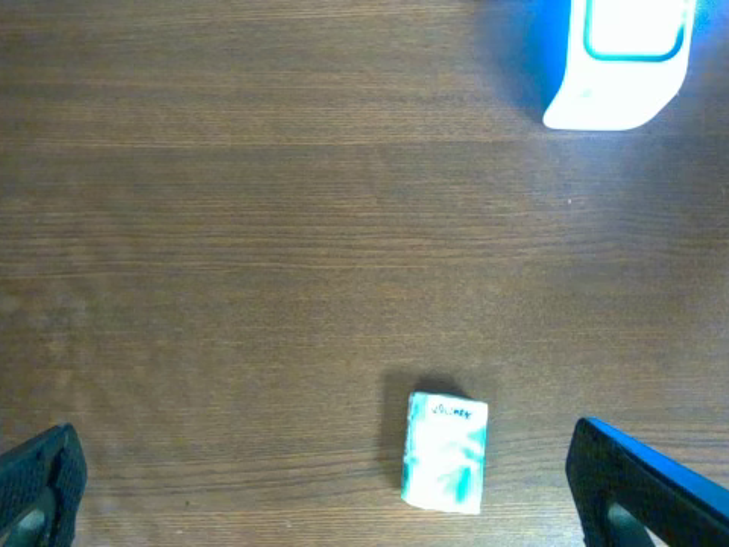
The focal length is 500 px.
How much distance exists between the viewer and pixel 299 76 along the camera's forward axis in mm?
418

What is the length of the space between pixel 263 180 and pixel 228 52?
121 mm

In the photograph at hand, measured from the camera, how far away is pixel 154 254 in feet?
1.249

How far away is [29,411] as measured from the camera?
0.350 metres

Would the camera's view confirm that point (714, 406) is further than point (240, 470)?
Yes

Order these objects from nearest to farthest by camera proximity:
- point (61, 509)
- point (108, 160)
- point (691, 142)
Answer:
point (61, 509)
point (108, 160)
point (691, 142)

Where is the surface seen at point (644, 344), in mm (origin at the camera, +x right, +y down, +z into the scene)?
(220, 56, 402)

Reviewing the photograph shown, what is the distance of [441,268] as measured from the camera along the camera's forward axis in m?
0.399

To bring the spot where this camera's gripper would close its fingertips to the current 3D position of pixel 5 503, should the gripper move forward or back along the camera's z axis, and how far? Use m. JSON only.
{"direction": "back", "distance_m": 0.026}

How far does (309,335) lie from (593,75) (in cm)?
28.6

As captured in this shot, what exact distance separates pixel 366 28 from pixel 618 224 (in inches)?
10.66

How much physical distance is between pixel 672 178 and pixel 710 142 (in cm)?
5.0

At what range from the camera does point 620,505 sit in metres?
0.083

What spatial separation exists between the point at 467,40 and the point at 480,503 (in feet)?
1.248

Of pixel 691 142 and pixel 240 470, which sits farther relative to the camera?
pixel 691 142

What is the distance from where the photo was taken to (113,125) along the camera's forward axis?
0.397 m

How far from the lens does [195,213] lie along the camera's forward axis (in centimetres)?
38.9

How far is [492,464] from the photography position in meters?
0.375

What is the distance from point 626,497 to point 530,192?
0.365 meters

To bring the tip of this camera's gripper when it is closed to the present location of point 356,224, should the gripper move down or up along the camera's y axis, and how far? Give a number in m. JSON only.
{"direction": "up", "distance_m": 0.074}

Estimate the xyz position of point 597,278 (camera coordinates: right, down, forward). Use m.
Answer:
(0.186, 0.004, 0.409)

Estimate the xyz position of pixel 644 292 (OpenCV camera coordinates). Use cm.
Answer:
(22.4, 1.5, 41.0)

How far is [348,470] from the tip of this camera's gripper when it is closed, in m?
0.291

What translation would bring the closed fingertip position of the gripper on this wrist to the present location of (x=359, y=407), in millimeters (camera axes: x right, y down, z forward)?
(3, 68, 278)

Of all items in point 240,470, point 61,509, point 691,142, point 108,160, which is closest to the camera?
point 61,509

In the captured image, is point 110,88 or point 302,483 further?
point 110,88

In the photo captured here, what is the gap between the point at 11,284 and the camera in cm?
36.6
